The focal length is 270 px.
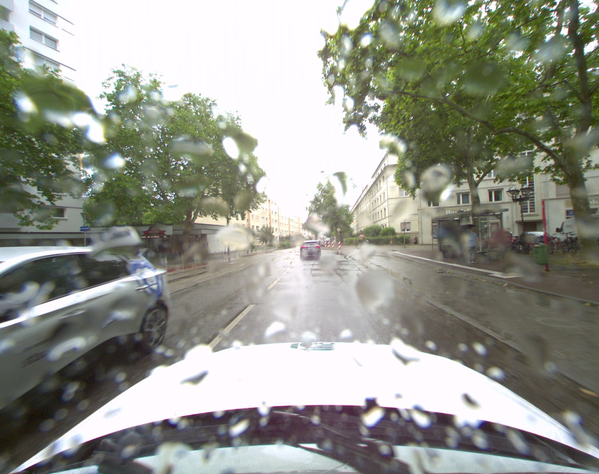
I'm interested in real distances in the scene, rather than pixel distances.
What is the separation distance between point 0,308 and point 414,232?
4775 cm

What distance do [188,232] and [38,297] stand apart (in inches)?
1221

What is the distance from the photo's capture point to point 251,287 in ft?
30.1

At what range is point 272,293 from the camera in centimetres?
808

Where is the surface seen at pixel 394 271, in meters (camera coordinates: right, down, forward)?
(4.66, 1.62, 13.09)

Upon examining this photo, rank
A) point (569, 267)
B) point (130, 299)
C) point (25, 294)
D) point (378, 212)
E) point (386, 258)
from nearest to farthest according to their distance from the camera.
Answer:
point (25, 294)
point (130, 299)
point (569, 267)
point (386, 258)
point (378, 212)

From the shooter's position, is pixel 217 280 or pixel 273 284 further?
pixel 217 280

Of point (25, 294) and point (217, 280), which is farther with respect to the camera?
point (217, 280)

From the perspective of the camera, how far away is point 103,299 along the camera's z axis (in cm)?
303

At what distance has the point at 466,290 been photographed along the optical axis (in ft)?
25.2

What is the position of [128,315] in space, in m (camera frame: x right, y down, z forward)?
(-2.12, 0.97, 3.50)

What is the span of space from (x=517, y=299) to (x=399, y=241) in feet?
111

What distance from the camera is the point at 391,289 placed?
851cm

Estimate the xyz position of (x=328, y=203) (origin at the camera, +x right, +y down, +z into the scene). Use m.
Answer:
(6.78, -7.50, 61.73)

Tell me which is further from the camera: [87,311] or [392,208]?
[392,208]

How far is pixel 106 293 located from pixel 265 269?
39.0 feet

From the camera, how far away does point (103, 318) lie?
9.87ft

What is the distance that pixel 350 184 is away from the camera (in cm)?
6757

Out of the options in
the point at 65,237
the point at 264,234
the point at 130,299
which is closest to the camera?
the point at 130,299

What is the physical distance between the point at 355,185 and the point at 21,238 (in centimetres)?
5714

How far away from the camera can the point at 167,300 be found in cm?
417

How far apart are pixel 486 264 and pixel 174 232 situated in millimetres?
32157

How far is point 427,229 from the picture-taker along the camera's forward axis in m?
36.3
